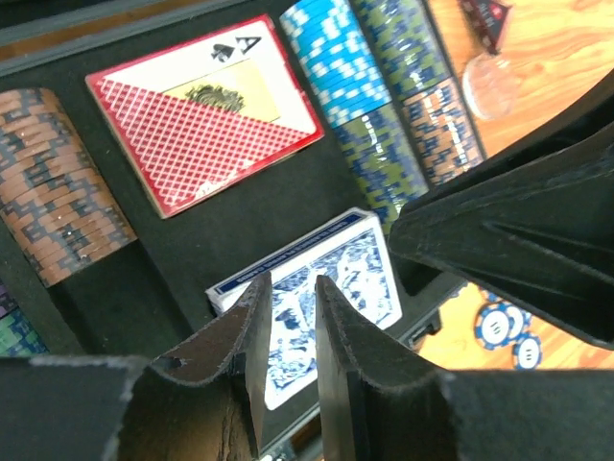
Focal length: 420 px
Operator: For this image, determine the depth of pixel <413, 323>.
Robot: 9.7 in.
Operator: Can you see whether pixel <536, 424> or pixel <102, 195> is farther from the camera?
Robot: Pixel <102, 195>.
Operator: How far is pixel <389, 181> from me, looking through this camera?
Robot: 8.9 in.
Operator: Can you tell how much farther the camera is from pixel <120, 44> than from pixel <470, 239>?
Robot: 1.2 in.
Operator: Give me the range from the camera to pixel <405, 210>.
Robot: 6.5 in.
